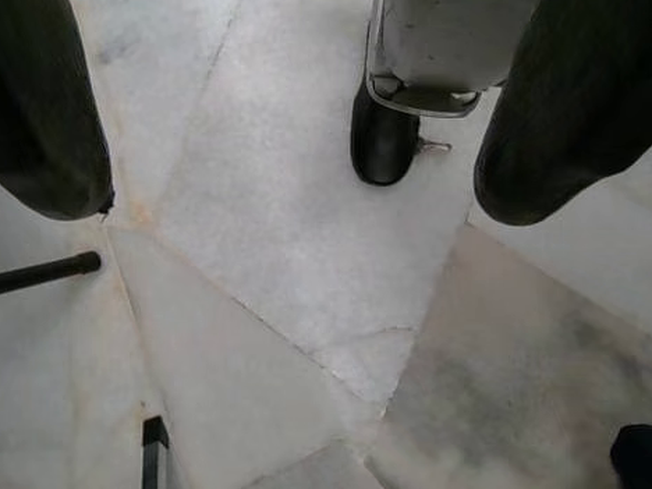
What depth does the camera see the marble floor at (257, 328) at? (Unit: cm)
That's 58.4 cm.
Tell me the distance between the marble floor at (257, 328) and pixel (344, 439). (Unit: cm)
Somewhere around 15.0 cm.
Say the depth of pixel (309, 318). (Unit: cm)
58.6 cm.
Estimate the camera's range to pixel (107, 361). (Unit: cm)
It's about 58.2 cm away.
What distance separates pixel (251, 179) from the camera? (Unit: cm)
Maybe 58.4 cm.
